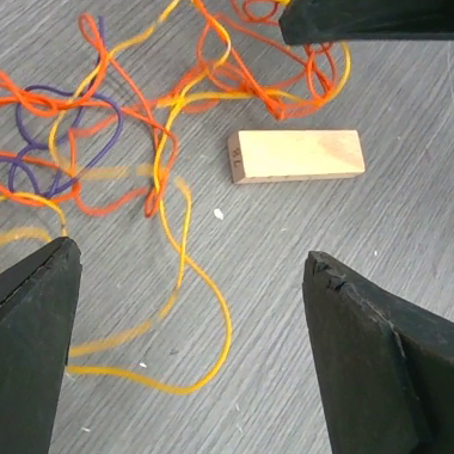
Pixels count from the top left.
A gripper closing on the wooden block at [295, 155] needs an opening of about 2.6 cm.
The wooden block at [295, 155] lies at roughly 26.8 cm from the camera.
